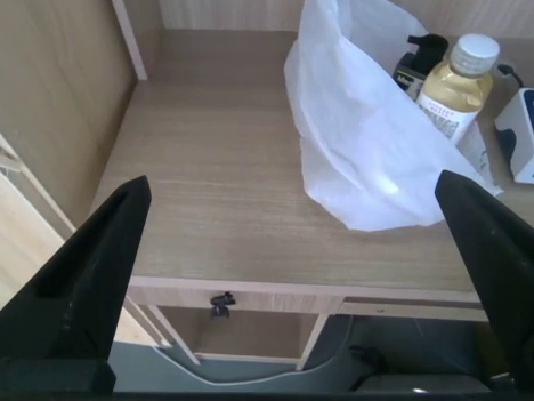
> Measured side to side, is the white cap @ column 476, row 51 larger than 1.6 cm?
yes
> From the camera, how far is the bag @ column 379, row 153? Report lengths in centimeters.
Its depth is about 40.6 cm.
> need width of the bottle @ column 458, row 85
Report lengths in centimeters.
It's about 5.8 cm across.
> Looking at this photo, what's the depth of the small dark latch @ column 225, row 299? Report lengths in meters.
It's roughly 0.455 m from the lens.
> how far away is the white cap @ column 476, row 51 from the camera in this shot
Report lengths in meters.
Depth: 0.356 m.
